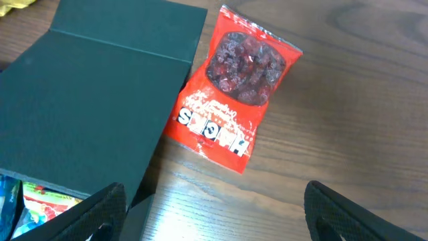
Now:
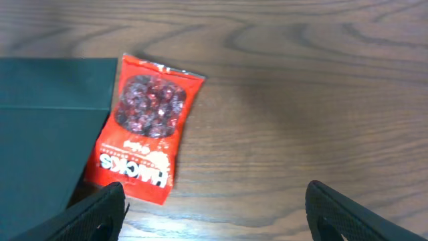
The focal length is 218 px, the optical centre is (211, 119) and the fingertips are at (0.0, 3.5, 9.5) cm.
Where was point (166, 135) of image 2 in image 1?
[256, 103]
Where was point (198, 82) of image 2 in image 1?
[296, 55]
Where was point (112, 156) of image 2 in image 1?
[193, 112]
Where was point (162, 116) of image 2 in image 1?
[255, 82]
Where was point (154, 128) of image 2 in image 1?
[245, 92]
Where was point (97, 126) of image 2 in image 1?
[180, 77]
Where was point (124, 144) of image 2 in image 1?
[210, 103]
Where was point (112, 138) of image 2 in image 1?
[199, 94]
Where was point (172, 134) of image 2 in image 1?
[263, 104]
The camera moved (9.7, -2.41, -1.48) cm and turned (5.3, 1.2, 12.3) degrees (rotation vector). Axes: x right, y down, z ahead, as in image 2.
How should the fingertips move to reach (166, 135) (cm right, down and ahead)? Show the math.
In image 1: (256, 103)
Lens distortion: small
Without the rotation = (256, 103) rotated by (-5.3, -1.2, -12.3) degrees = (249, 114)
Parallax in x = 249 - 166 = 83 px
Pixels from centre = 249 - 211 = 38 px
Depth = (focal length * move right - pixels from centre * move ahead) / parallax = (218 * 9.7 - 38 * (-1.48)) / 83 = (2114.6 - (-56.24)) / 83 = 2170.84 / 83 = 26.2 cm
Right of the camera = (x - centre x) * depth / focal length = (166 - 211) * 26.2 / 218 = -5.4 cm
Down from the camera = (y - centre y) * depth / focal length = (135 - 119) * 26.2 / 218 = 1.9 cm
Offset = (right, down, depth) - fingertips = (-5.4, 1.9, 26.2) - (0.0, 3.5, 9.5) = (-5.4, -1.6, 16.7) cm
Would closing now pinch that exact spot? no
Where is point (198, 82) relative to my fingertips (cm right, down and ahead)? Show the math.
In image 1: (296, 55)
Lens distortion: small
Without the rotation = (296, 55) rotated by (-5.3, -1.2, -12.3) degrees = (276, 61)
Parallax in x = 276 - 198 = 78 px
Pixels from centre = 276 - 211 = 65 px
Depth = (focal length * move right - pixels from centre * move ahead) / parallax = (218 * 9.7 - 65 * (-1.48)) / 78 = (2114.6 - (-96.2)) / 78 = 2210.8 / 78 = 28.3 cm
Right of the camera = (x - centre x) * depth / focal length = (198 - 211) * 28.3 / 218 = -1.7 cm
Down from the camera = (y - centre y) * depth / focal length = (82 - 119) * 28.3 / 218 = -4.8 cm
Offset = (right, down, depth) - fingertips = (-1.7, -4.8, 28.3) - (0.0, 3.5, 9.5) = (-1.7, -8.3, 18.8) cm
Would closing now pinch that exact spot? no
